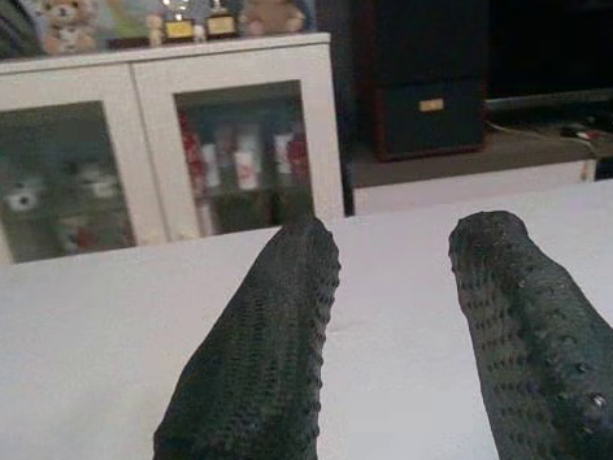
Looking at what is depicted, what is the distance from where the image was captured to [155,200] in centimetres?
100.3

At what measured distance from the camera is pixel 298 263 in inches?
3.18

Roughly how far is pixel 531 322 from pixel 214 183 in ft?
3.303

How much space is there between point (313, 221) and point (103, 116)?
0.939 metres

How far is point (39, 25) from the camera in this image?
3.606 feet

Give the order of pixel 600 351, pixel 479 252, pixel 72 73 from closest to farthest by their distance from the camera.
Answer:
pixel 600 351, pixel 479 252, pixel 72 73

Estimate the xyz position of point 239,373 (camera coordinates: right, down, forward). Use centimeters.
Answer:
(-0.8, 1.7, 6.3)

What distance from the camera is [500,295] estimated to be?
7.5 centimetres

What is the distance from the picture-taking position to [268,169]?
3.433 feet

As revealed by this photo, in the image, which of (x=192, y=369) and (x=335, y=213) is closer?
(x=192, y=369)

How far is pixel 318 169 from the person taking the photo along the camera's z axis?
100.6 cm

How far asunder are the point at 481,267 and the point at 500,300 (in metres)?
0.012

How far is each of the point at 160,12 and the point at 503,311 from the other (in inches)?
45.98

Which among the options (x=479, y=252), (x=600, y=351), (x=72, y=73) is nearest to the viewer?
(x=600, y=351)

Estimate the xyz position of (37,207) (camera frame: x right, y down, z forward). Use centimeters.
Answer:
(-50.5, -4.4, 103.8)

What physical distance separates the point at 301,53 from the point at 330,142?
0.168 meters

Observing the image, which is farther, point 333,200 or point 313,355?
point 333,200

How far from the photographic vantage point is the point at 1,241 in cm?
99.3

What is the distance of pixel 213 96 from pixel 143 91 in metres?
0.118

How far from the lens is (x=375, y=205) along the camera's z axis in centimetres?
103.9

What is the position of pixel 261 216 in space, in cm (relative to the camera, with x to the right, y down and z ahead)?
(-8.8, -2.8, 107.6)

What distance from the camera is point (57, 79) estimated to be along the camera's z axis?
0.912 meters
